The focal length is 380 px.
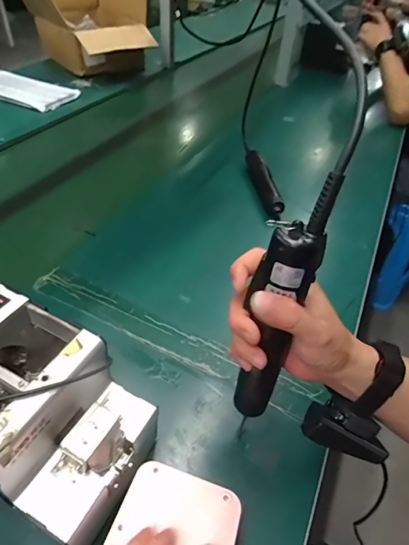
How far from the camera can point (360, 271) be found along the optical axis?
863mm

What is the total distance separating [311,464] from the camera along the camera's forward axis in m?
0.395

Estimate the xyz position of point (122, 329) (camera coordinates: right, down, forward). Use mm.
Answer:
(-110, 77, 501)

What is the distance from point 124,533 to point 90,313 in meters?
0.285

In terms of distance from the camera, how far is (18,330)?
347 mm

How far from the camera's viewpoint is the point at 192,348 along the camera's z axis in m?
0.492

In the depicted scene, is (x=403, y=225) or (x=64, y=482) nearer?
(x=64, y=482)

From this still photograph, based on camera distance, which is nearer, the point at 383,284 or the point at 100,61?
the point at 100,61

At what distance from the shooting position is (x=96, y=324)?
50.7 centimetres

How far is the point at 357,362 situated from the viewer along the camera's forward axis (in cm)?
30.9

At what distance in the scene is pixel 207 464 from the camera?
1.278 ft

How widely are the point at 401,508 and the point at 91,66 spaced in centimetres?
157.5

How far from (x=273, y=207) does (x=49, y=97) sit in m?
0.760

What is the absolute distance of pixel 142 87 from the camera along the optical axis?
140.9 centimetres

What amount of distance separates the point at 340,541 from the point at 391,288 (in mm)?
981

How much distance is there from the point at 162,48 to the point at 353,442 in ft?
4.557

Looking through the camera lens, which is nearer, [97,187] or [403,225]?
[97,187]

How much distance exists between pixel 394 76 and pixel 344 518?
45.72 inches

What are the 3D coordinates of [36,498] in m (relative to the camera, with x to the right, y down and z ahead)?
(-0.129, 0.175, 0.284)

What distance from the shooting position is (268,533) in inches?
13.85

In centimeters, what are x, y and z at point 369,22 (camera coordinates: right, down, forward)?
(49.1, -74.6, 114.6)

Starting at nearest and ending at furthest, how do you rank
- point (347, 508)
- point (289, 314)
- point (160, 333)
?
point (289, 314)
point (160, 333)
point (347, 508)

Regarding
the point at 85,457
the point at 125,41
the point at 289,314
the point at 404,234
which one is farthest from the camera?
the point at 404,234
